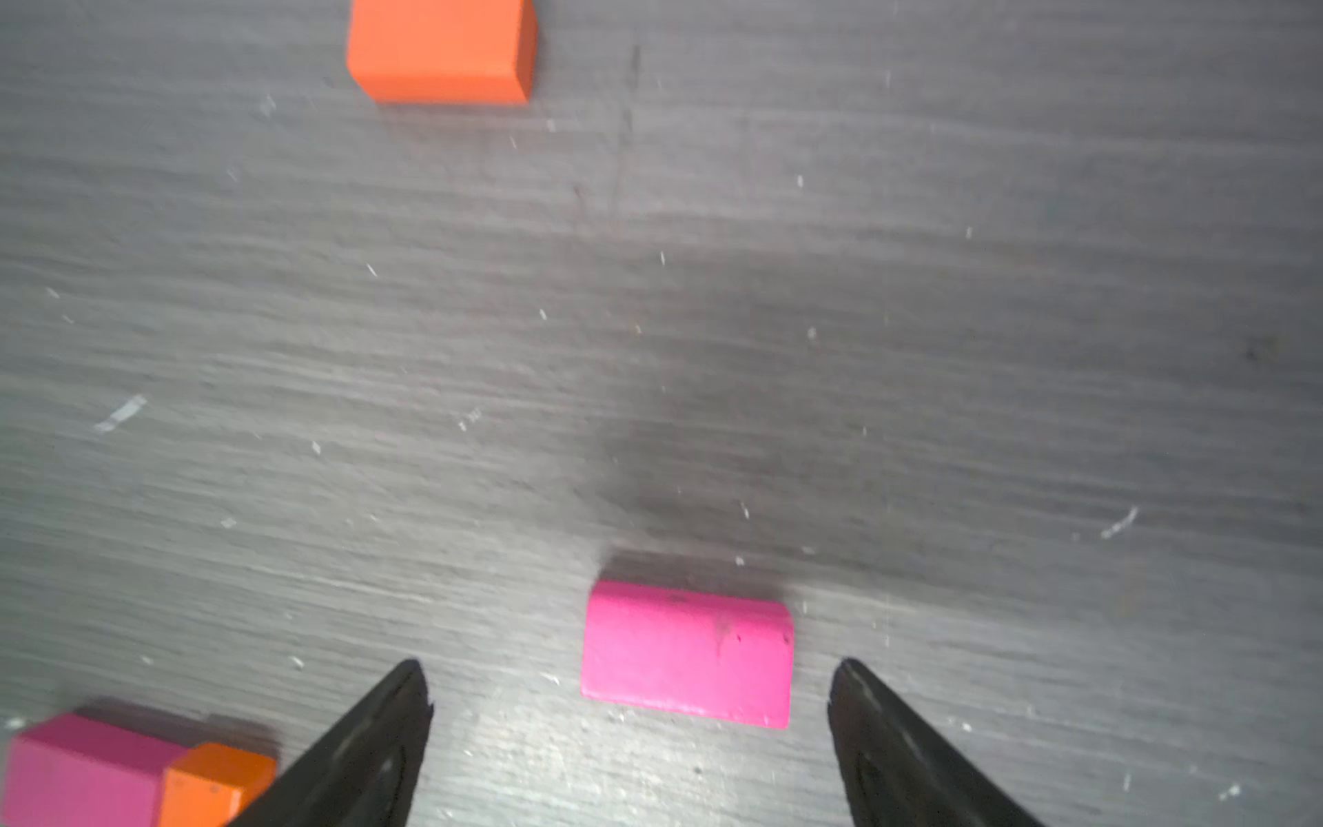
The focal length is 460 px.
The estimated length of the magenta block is 6cm.
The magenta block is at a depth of 13cm.
